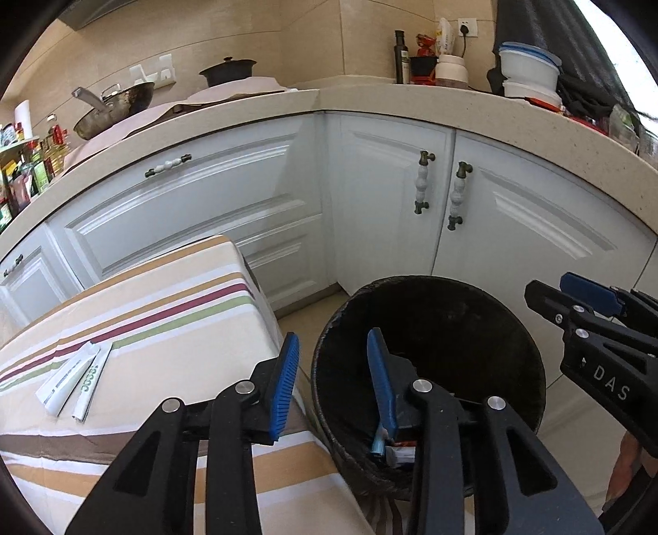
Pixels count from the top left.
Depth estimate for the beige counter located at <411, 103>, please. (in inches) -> 13 in.
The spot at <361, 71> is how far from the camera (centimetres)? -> 59 cm.
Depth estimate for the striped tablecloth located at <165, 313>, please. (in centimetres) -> 21 cm.
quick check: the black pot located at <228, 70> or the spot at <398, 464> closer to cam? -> The spot at <398, 464>.
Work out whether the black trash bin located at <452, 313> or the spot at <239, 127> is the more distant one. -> The spot at <239, 127>.
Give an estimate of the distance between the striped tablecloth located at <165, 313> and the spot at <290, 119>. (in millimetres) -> 547 mm.
